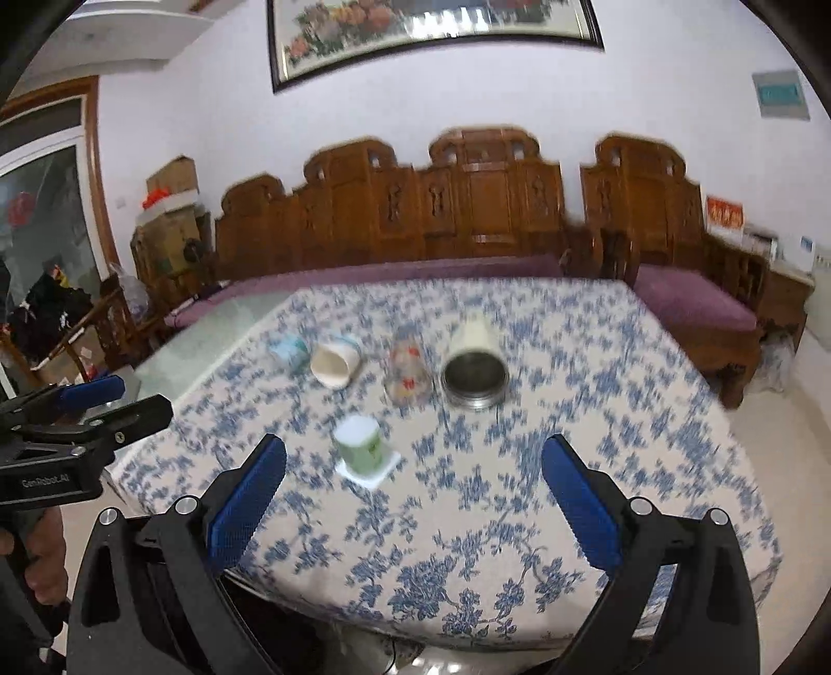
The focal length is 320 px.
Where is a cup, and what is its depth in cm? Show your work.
Pixel: (356, 436)
Edge pixels: (337, 449), (381, 441)
Span in the image = sqrt((381 - 337)**2 + (449 - 441)**2) = 45 px
True span ~ 4.8 cm
Distance from the camera = focal length * true span / span in the image = 320 * 4.8 / 45 = 34.1 cm
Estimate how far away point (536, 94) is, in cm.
106.6
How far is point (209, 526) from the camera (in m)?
0.062
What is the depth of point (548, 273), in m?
1.173
